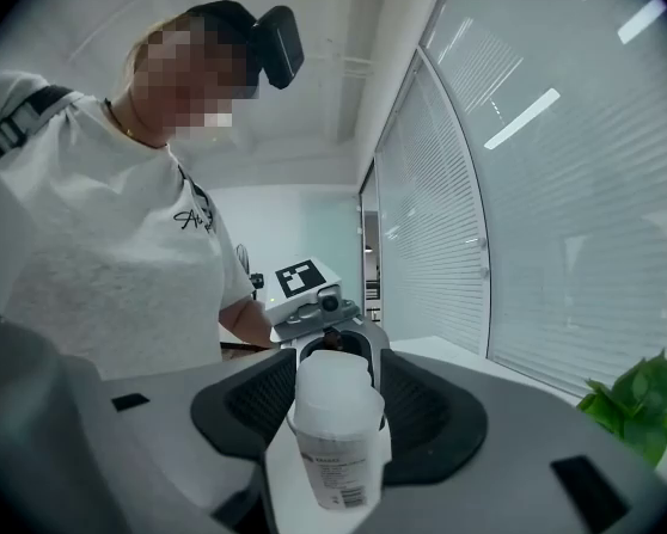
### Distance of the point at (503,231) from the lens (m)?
The camera is 0.396 metres from the point at (503,231).

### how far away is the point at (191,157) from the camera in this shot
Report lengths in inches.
Maybe 93.5 inches.

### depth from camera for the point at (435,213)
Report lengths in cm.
It's roughly 73.9 centimetres from the lens.

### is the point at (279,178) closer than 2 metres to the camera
no

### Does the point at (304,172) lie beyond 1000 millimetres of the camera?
yes

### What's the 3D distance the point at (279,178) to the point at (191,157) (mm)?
Roughly 1769 millimetres in a straight line.

